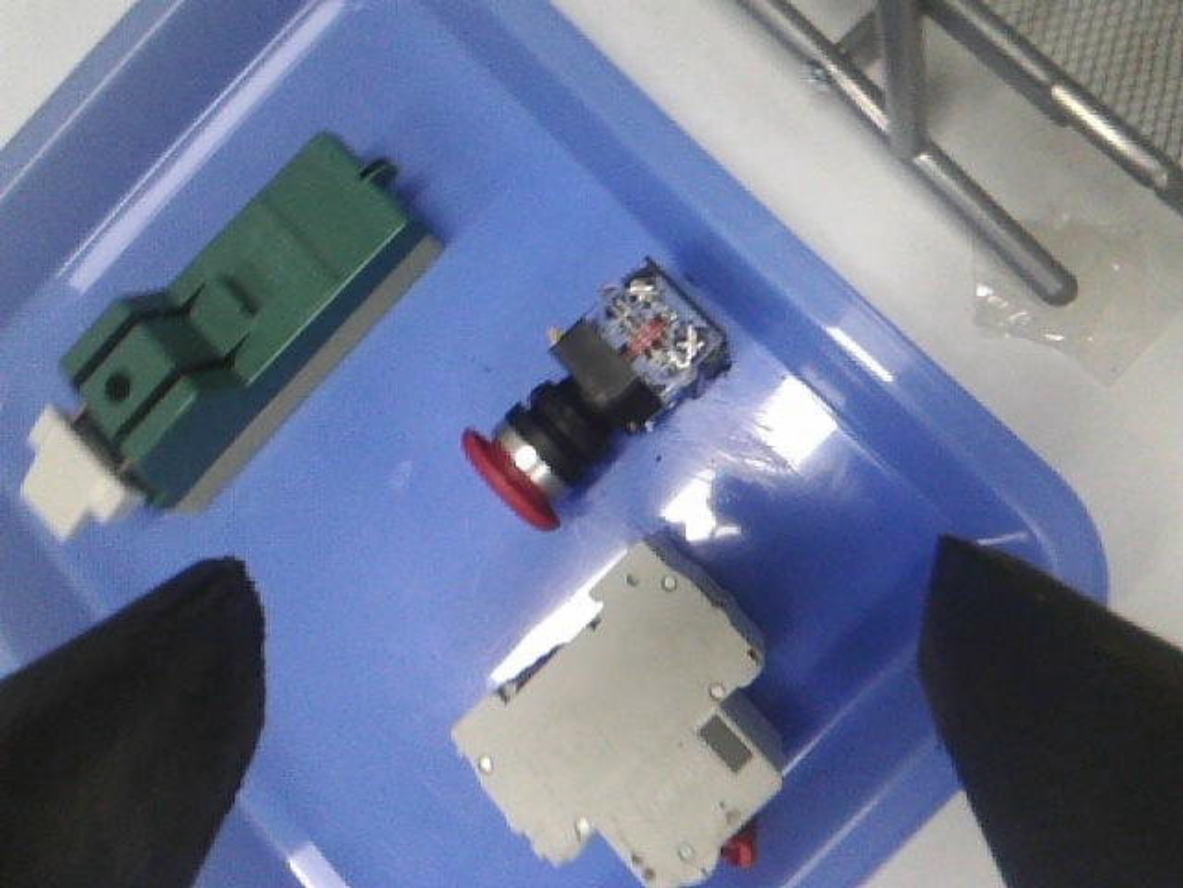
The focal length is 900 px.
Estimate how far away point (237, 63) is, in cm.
31.3
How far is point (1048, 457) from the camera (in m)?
0.254
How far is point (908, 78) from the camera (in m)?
0.220
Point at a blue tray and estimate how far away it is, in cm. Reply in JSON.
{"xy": [871, 463], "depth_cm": 26.1}
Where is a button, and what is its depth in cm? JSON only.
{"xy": [592, 398], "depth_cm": 25.2}
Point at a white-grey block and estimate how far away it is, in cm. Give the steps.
Position in the image: (621, 731)
Endpoints: (535, 849), (753, 625)
Size in the image = √((753 − 535)² + (849 − 625)²) = 313 px
Physical size ≈ 8.1 cm
Depth = focal length × physical size ÷ size in the image = 900 × 8.1 ÷ 313 = 23.3 cm
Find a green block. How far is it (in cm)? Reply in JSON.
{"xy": [239, 341], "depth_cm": 27.3}
